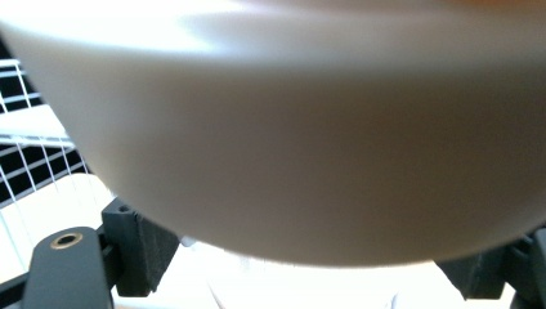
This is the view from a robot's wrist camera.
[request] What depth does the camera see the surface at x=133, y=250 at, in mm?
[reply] 75
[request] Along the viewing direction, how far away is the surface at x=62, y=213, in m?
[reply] 0.472
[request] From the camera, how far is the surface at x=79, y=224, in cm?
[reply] 44.1
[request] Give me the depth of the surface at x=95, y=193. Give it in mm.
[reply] 528
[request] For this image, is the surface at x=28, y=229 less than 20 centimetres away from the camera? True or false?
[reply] false
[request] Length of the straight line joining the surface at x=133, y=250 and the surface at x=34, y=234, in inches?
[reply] 19.0
